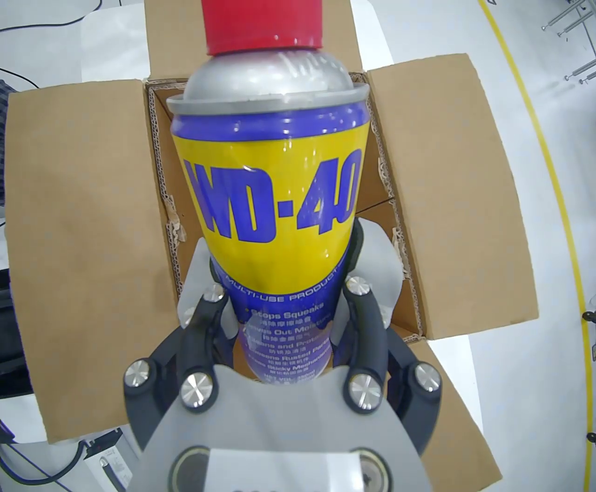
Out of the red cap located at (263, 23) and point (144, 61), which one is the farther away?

point (144, 61)

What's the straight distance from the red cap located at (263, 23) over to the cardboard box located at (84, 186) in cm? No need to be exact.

21

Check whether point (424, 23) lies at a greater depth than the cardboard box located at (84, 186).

Yes.

